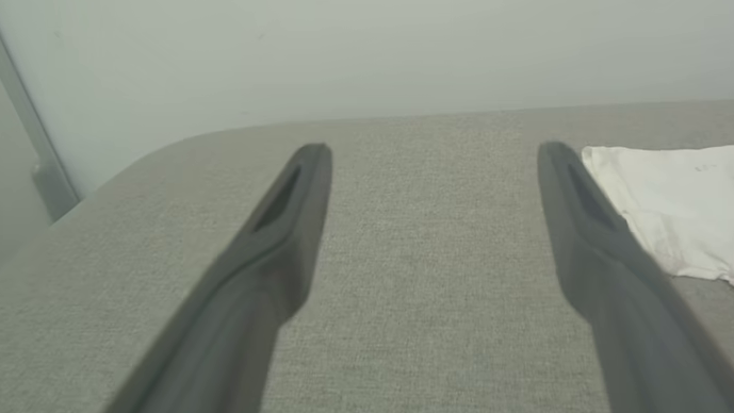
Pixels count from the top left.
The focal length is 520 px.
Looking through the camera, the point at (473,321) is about 28 cm away.
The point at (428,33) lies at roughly 65 cm from the camera.
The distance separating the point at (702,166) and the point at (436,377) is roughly 24 cm.
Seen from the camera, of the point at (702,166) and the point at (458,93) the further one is the point at (458,93).
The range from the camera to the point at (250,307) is 8 cm.
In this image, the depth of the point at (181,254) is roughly 39 cm.
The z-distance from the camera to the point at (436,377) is 26 cm.
